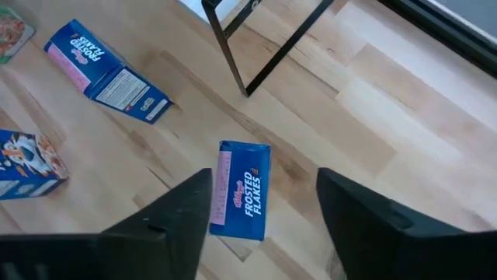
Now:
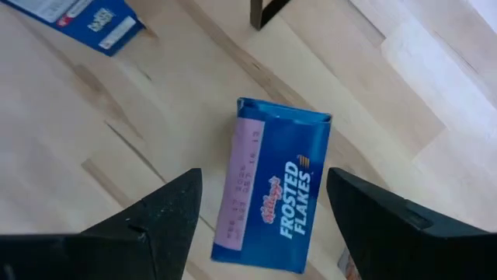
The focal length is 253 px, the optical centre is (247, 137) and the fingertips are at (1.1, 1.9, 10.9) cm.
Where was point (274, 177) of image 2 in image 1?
[239, 181]
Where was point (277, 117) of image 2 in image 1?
[238, 148]
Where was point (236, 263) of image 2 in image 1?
[222, 235]
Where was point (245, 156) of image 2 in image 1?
[223, 171]
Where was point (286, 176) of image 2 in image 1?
[245, 180]
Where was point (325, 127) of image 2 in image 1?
[268, 151]
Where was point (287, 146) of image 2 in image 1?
[245, 163]
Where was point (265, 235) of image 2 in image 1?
[237, 215]
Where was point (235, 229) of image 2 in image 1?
[220, 212]
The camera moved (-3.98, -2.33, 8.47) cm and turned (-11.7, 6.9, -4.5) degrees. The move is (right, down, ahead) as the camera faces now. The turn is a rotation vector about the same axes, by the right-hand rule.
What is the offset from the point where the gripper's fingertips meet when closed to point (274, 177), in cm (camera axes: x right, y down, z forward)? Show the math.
Match in image 1: (239, 181)
Lens distortion: small
With the camera's turn undone = (239, 181) rotated by (11.7, -6.9, 4.5) degrees = (207, 127)
Disparity in x = 207 − 274 = -67 px
Pixels from centre = 207 − 247 = -40 px
Depth = (focal length × move right − pixels from centre × move ahead) ÷ disparity = (253 × (-3.98) − (-40) × 8.47) ÷ (-67) = (-1006.94 − (-338.8)) ÷ (-67) = -668.14 ÷ (-67) = 10.0 cm
Right of the camera = (x − centre x) × depth ÷ focal length = (274 − 247) × 10.0 ÷ 253 = 1.1 cm
Down from the camera = (y − centre y) × depth ÷ focal length = (177 − 137) × 10.0 ÷ 253 = 1.6 cm
Offset = (right, down, depth) − fingertips = (1.1, 1.6, 10.0) − (1.1, 1.9, 10.9) = (0.0, -0.3, -0.9) cm
Between the fingers? yes
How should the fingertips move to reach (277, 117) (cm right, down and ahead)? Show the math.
Match in image 1: (238, 148)
Lens distortion: small
With the camera's turn undone = (238, 148) rotated by (11.7, -6.9, 4.5) degrees = (208, 94)
Disparity in x = 208 − 277 = -69 px
Pixels from centre = 208 − 247 = -39 px
Depth = (focal length × move right − pixels from centre × move ahead) ÷ disparity = (253 × (-3.98) − (-39) × 8.47) ÷ (-69) = (-1006.94 − (-330.33)) ÷ (-69) = -676.61 ÷ (-69) = 9.8 cm
Right of the camera = (x − centre x) × depth ÷ focal length = (277 − 247) × 9.8 ÷ 253 = 1.2 cm
Down from the camera = (y − centre y) × depth ÷ focal length = (117 − 137) × 9.8 ÷ 253 = -0.8 cm
Offset = (right, down, depth) − fingertips = (1.2, -0.8, 9.8) − (1.1, 1.9, 10.9) = (0.1, -2.7, -1.1) cm
Between the fingers? no
